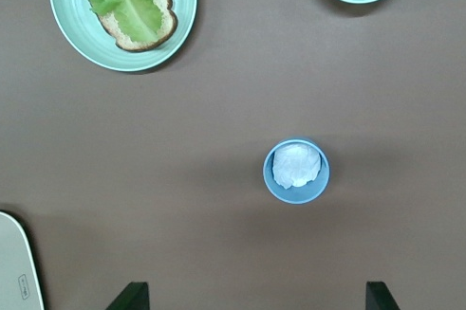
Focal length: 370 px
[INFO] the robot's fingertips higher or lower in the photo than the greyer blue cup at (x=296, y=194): Lower.
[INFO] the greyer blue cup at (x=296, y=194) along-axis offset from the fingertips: 32.4 cm.
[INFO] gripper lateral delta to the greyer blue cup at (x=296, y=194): Right by 2.9 cm.
